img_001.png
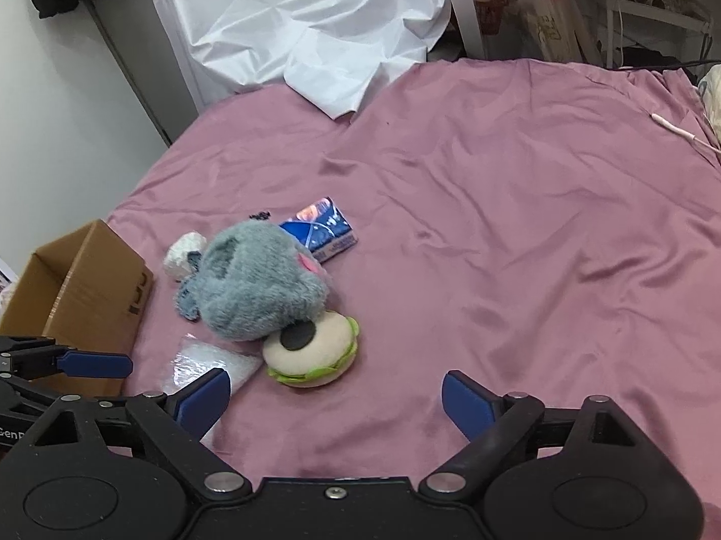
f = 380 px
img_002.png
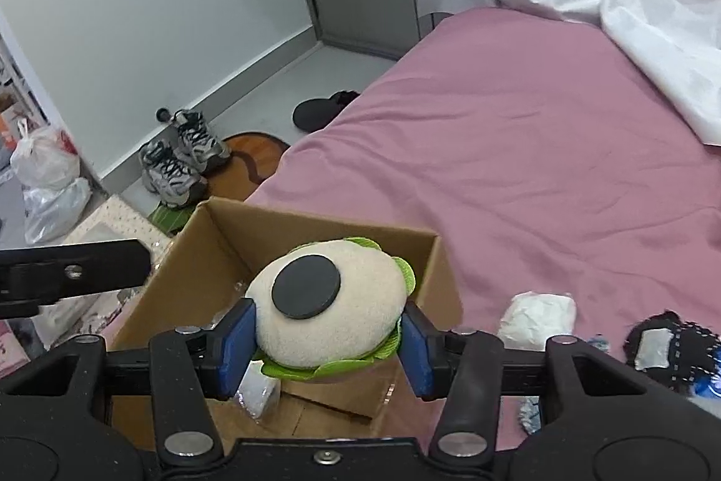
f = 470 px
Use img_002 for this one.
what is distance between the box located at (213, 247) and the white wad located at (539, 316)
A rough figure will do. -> 207mm
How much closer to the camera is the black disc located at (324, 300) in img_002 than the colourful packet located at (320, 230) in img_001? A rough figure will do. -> 164mm
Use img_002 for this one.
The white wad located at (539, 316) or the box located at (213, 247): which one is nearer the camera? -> The white wad
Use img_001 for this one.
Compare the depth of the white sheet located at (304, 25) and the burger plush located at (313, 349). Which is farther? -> The white sheet
